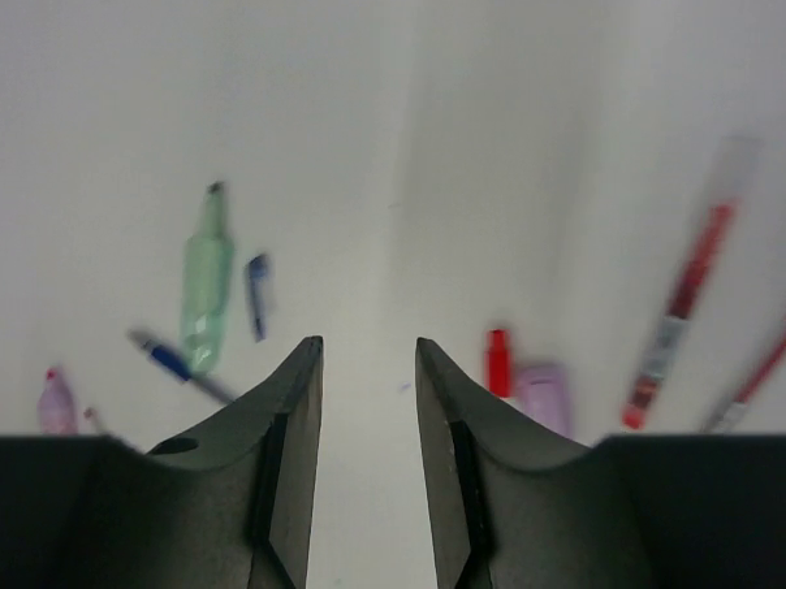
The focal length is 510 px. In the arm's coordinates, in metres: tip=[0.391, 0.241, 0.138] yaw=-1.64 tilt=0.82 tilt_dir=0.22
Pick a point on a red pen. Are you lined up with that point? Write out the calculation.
Red pen: at (738, 150)
Spot straight below the gripper: (443, 297)
Error right in the picture: about 0.132 m
Error up in the picture: about 0.070 m
Picture right, in the arm's axes = (cos(yaw), sin(yaw)) = (cos(-1.64), sin(-1.64)) = (-0.069, -0.998)
Picture up, in the arm's axes = (-sin(yaw), cos(yaw)) = (0.998, -0.069)
Move = error right * picture right + error up * picture up = 0.132 * (-0.069, -0.998) + 0.070 * (0.998, -0.069) = (0.061, -0.137) m
Target = tip + move = (0.391, 0.241) + (0.061, -0.137) = (0.452, 0.104) m
Distance to move = sqrt(0.061^2 + (-0.137)^2) = 0.150 m
Lined up (within 0.02 m)? 0.150 >= 0.02, so no
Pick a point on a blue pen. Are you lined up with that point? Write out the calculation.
Blue pen: at (163, 354)
Spot straight below the gripper: (443, 297)
Error right in the picture: about -0.177 m
Error up in the picture: about -0.040 m
Picture right, in the arm's axes = (cos(yaw), sin(yaw)) = (cos(-1.64), sin(-1.64)) = (-0.069, -0.998)
Picture up, in the arm's axes = (-sin(yaw), cos(yaw)) = (0.998, -0.069)
Move = error right * picture right + error up * picture up = -0.177 * (-0.069, -0.998) + (-0.040) * (0.998, -0.069) = (-0.028, 0.179) m
Target = tip + move = (0.391, 0.241) + (-0.028, 0.179) = (0.363, 0.420) m
Distance to move = sqrt((-0.028)^2 + 0.179^2) = 0.181 m
Lined up (within 0.02 m)? 0.181 >= 0.02, so no
